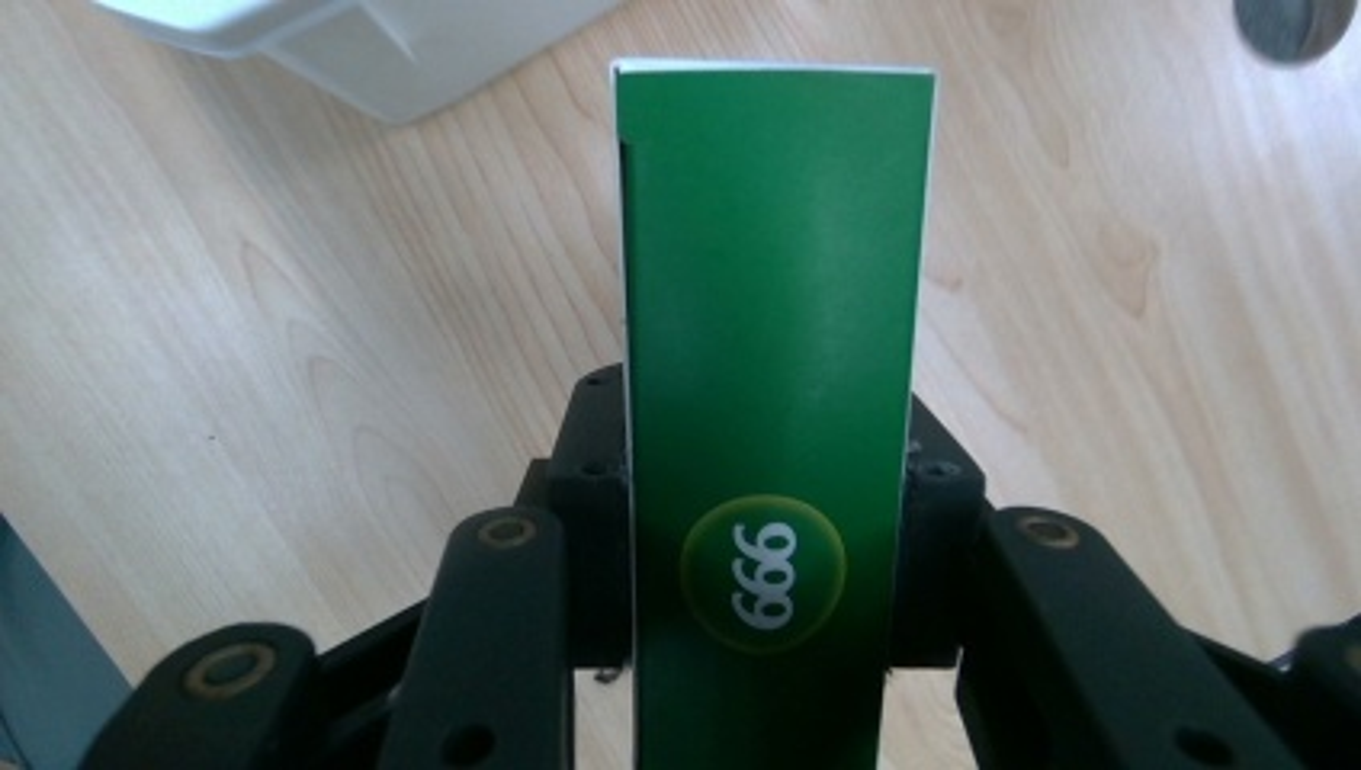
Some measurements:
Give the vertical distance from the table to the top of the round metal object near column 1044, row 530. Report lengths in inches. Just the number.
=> 6.9
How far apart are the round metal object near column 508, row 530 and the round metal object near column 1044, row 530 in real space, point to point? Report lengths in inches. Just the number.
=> 2.9
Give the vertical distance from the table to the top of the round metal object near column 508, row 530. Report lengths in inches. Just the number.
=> 6.7
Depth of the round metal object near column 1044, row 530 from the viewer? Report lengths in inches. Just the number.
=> 3.7
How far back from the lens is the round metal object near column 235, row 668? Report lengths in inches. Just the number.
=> 2.8
